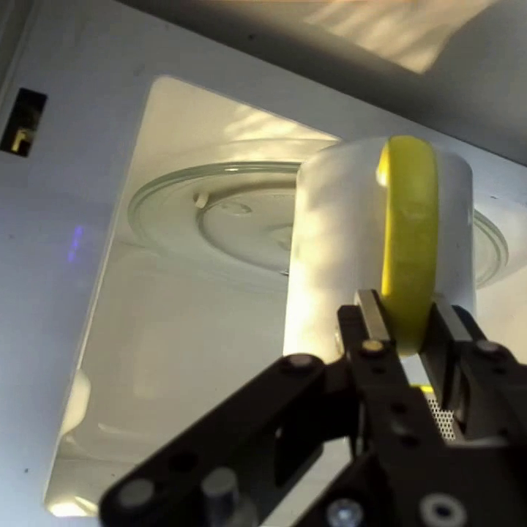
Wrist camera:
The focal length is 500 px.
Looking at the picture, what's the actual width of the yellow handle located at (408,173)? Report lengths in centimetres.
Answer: ~1.6 cm
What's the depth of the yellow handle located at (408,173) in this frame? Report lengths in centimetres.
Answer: ~15.9 cm
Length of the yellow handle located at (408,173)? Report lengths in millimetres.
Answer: ~72 mm
